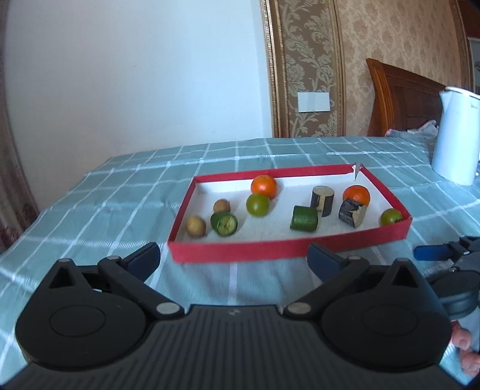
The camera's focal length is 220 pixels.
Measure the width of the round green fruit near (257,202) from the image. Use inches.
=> About 1.3 inches.
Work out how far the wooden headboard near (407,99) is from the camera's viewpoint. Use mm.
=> About 968 millimetres.
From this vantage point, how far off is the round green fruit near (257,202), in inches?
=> About 12.2 inches.
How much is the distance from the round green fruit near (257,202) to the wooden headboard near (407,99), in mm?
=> About 1340 millimetres.
